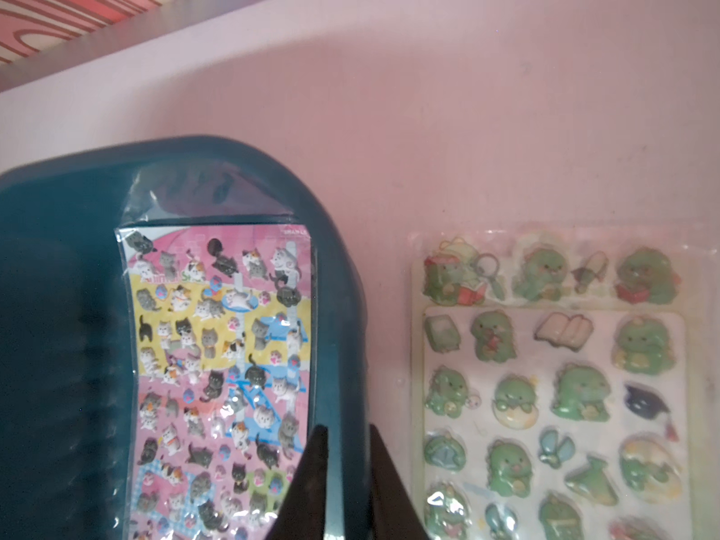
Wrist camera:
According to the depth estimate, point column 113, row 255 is 15.0 centimeters from the camera.
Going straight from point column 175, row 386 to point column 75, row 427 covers 5.4 centimeters.
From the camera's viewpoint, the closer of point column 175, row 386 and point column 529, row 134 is point column 529, row 134.
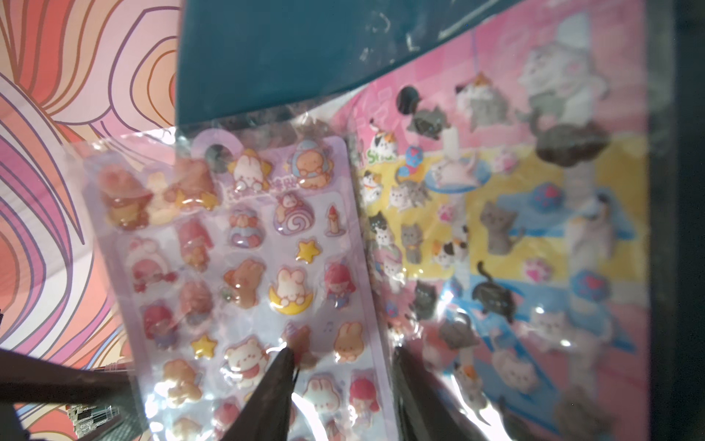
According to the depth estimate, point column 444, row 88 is 7.4 centimeters from the camera.
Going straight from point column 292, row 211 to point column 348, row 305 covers 4.4 centimeters.
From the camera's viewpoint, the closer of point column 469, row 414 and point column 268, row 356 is point column 469, row 414.
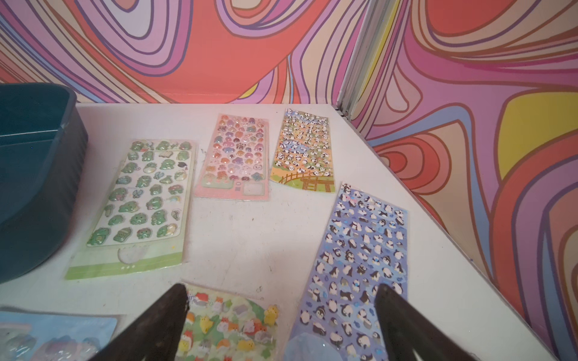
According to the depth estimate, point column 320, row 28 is 41.9 centimeters from the camera.
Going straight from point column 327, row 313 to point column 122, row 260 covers 19.9 centimeters.
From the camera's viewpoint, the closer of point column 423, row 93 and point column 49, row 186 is point column 49, row 186.
